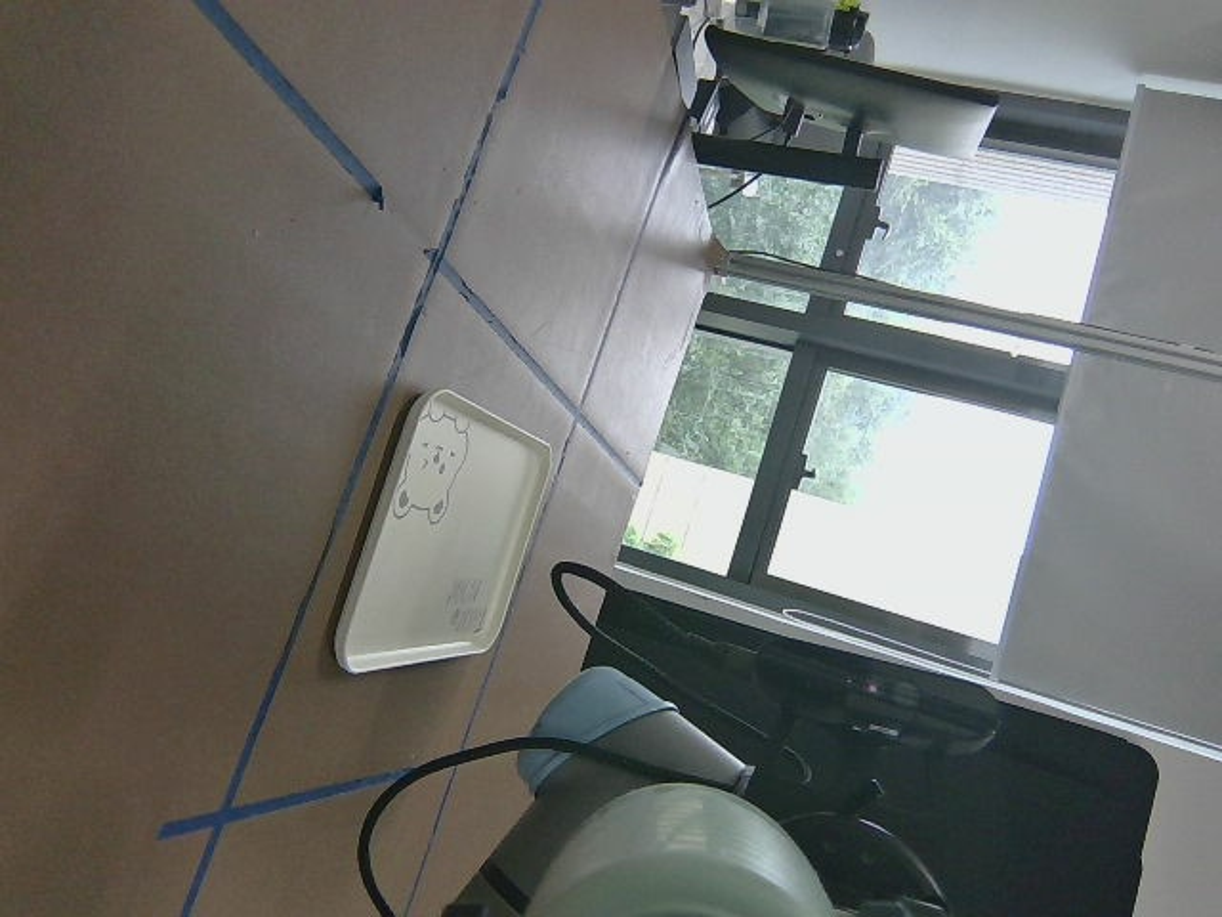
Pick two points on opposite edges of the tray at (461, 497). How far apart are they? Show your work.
True size: about 22.4 cm
Edges: (406, 663), (488, 413)
Apparent size = sqrt((488 - 406)^2 + (663 - 413)^2) = 263 px
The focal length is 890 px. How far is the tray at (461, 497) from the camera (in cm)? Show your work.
Distance = focal length * true size / apparent size = 890 * 22.4 / 263 = 75.8 cm
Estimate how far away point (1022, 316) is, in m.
1.305
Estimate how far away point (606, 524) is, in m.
1.261
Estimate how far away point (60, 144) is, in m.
0.342
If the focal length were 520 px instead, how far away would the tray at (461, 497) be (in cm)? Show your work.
Distance = focal length * true size / apparent size = 520 * 22.4 / 263 = 44.3 cm
